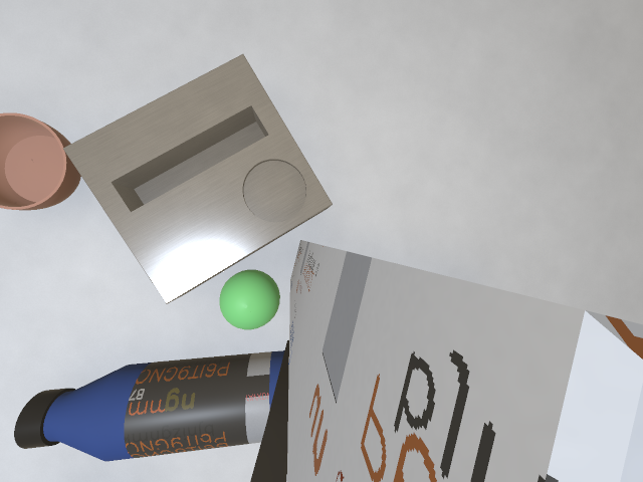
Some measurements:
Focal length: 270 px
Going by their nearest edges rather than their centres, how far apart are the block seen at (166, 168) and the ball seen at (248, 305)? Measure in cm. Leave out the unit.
0.6

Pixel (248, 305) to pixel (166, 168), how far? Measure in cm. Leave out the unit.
11.1

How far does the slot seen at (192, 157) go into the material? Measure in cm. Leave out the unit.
2.4

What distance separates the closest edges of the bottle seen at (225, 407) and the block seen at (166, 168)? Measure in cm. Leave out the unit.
3.9

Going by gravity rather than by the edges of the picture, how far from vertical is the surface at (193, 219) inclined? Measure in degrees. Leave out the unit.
90

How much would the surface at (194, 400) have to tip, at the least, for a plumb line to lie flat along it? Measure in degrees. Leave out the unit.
59

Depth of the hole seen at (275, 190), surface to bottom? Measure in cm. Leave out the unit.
0.3

